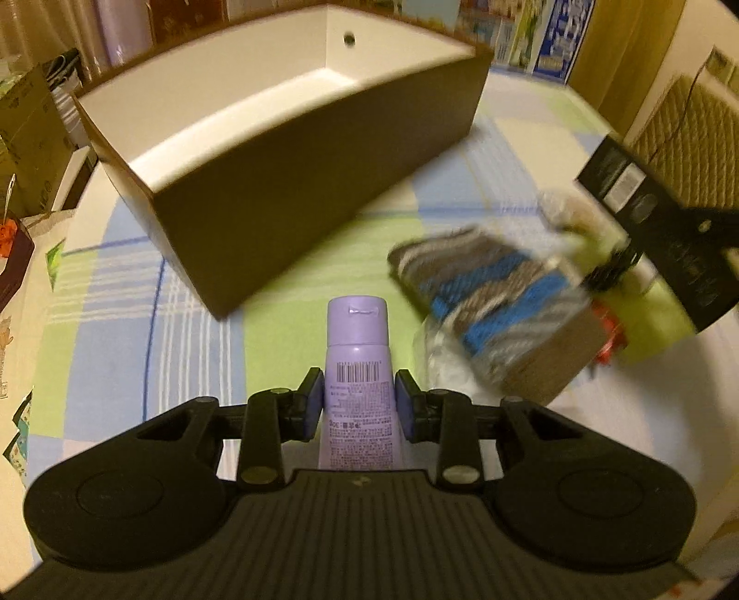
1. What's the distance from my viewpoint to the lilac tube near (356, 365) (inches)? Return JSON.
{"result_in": 5.4}
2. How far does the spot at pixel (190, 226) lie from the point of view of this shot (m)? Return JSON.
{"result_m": 0.149}
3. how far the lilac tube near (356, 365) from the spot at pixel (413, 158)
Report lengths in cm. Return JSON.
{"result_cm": 22.4}
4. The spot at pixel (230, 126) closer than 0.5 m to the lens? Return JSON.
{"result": true}
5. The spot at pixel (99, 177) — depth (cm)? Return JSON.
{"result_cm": 29.4}
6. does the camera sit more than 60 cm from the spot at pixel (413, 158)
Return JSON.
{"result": false}
